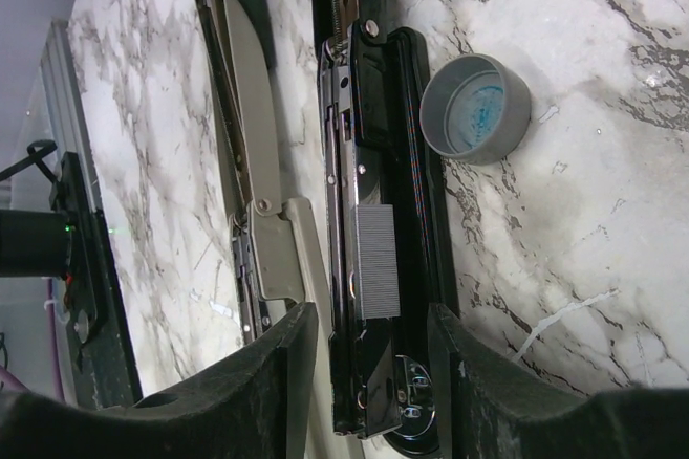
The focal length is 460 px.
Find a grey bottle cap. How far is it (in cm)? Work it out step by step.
Pixel: (475, 99)
Opposite edges: (430, 81), (519, 141)
Span in pixels = √((519 − 430)² + (141 − 81)²) = 107 px
Actual span ≈ 3.6 cm
Distance from the camera = focal length × actual span ÷ span in pixels = 460 × 3.6 ÷ 107 = 15.5 cm
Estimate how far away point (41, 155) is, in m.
0.411
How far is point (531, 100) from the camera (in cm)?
14.3
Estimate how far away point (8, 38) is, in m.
0.532
